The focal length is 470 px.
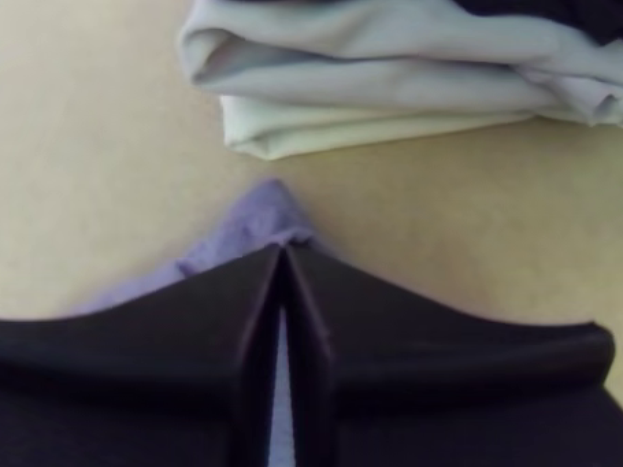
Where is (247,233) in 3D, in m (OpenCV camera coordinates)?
(-0.021, 0.000, 0.157)

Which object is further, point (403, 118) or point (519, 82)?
point (403, 118)

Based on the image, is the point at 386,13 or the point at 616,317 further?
the point at 616,317

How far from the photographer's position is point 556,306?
6.86 inches

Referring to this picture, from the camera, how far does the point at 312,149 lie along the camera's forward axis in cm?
19.3

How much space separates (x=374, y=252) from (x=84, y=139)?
141mm

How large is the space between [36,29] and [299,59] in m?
0.180

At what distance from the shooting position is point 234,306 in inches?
2.54

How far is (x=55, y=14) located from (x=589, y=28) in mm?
274

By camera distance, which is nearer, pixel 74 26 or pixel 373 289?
pixel 373 289

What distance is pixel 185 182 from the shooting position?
193 millimetres

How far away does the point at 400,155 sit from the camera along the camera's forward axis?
0.637 feet

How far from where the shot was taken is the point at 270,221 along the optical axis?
0.518 ft

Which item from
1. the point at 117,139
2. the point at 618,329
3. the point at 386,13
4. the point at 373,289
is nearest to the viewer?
the point at 373,289

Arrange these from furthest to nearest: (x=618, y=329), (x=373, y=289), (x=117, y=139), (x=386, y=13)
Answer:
(x=117, y=139) → (x=618, y=329) → (x=386, y=13) → (x=373, y=289)

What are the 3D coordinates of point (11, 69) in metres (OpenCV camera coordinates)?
(-0.170, -0.085, 0.214)

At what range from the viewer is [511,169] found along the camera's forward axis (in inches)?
7.51

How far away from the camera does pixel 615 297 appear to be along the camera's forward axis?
17.3 centimetres

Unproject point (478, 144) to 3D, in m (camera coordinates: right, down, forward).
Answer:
(0.073, -0.036, 0.194)

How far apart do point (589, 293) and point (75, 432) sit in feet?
0.639

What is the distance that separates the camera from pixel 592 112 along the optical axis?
0.150m

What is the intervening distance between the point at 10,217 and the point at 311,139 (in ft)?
0.479

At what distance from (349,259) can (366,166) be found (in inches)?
1.58
